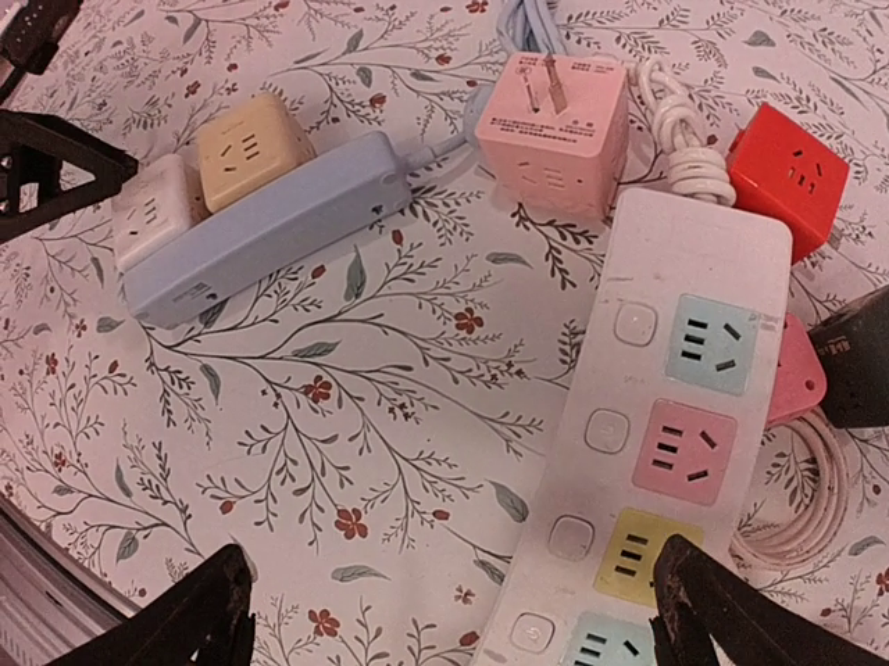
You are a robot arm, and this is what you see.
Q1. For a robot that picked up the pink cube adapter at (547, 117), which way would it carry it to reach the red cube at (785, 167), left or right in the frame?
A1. right

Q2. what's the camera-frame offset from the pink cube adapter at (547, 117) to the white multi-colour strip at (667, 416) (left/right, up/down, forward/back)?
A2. right 3.6 cm; down 12.6 cm; back 3.4 cm

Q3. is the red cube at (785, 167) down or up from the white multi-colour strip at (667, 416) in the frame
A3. up

